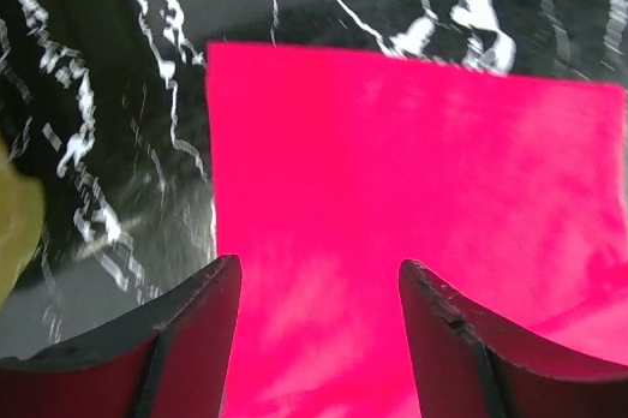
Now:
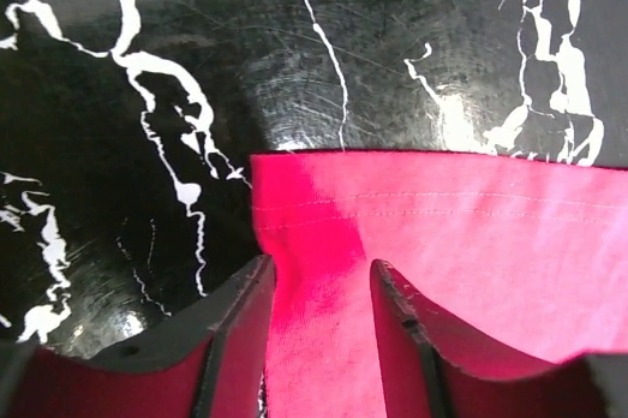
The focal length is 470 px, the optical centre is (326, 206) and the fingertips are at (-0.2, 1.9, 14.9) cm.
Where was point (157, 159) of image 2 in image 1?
[148, 46]
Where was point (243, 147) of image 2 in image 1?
[203, 38]
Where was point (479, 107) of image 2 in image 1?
[385, 18]
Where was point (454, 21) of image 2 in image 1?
out of view
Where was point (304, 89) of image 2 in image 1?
[245, 0]
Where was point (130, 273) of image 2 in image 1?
[130, 120]
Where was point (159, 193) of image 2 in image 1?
[148, 69]
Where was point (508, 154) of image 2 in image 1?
[416, 59]
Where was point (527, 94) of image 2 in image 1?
[431, 10]
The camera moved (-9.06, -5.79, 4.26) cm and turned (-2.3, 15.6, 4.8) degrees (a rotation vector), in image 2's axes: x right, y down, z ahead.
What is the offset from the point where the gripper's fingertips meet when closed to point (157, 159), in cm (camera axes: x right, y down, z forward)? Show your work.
In image 1: (148, 46)
Lens distortion: small
With the camera's turn undone = (148, 46) rotated by (2.3, -15.6, -4.8) degrees = (-42, 20)
Disparity in x = -42 - 157 = -199 px
Pixels from centre = -42 - 326 = -368 px
Depth = (focal length * move right - pixels from centre * move ahead) / disparity = (470 * (-9.06) - (-368) * 4.26) / (-199) = (-4258.2 - (-1567.68)) / (-199) = -2690.52 / (-199) = 13.5 cm
Right of the camera = (x - centre x) * depth / focal length = (157 - 326) * 13.5 / 470 = -4.9 cm
Down from the camera = (y - centre y) * depth / focal length = (159 - 206) * 13.5 / 470 = -1.4 cm
Offset = (right, down, depth) - fingertips = (-4.9, -1.4, 13.5) - (-0.2, 1.9, 14.9) = (-4.7, -3.3, -1.4) cm
Would the fingertips close on that exact spot? no
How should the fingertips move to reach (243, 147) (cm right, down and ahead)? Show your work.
In image 1: (203, 38)
Lens distortion: small
With the camera's turn undone = (203, 38) rotated by (2.3, -15.6, -4.8) degrees = (31, 12)
Disparity in x = 31 - 243 = -212 px
Pixels from centre = 31 - 326 = -295 px
Depth = (focal length * move right - pixels from centre * move ahead) / disparity = (470 * (-9.06) - (-295) * 4.26) / (-212) = (-4258.2 - (-1256.7)) / (-212) = -3001.5 / (-212) = 14.2 cm
Right of the camera = (x - centre x) * depth / focal length = (243 - 326) * 14.2 / 470 = -2.5 cm
Down from the camera = (y - centre y) * depth / focal length = (147 - 206) * 14.2 / 470 = -1.8 cm
Offset = (right, down, depth) - fingertips = (-2.5, -1.8, 14.2) - (-0.2, 1.9, 14.9) = (-2.3, -3.7, -0.7) cm
Would the fingertips close on that exact spot? no
